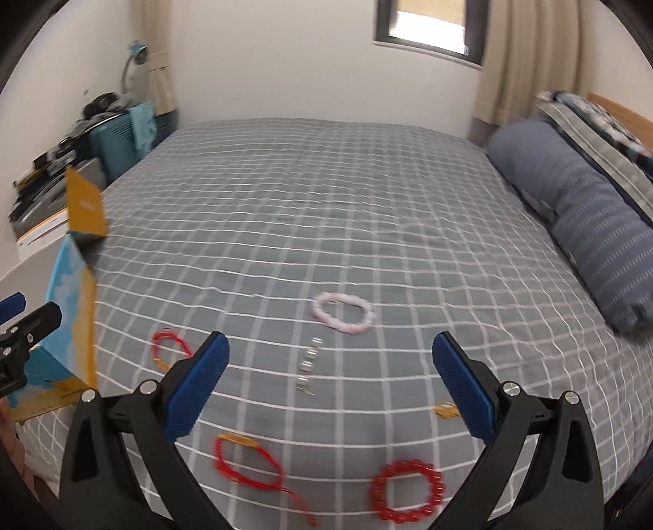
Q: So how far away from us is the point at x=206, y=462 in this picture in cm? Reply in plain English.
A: The depth is 16.5 cm.
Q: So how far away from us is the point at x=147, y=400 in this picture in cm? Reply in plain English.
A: The depth is 5.3 cm.
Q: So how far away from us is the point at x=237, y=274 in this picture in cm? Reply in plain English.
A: The depth is 36.0 cm.
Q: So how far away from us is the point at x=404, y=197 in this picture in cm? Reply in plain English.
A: The depth is 60.0 cm.
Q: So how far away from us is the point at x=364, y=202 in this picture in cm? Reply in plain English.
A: The depth is 56.5 cm.
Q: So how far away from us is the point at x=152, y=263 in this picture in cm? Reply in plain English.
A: The depth is 36.2 cm.
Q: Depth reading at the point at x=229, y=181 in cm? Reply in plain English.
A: Its depth is about 62.5 cm.
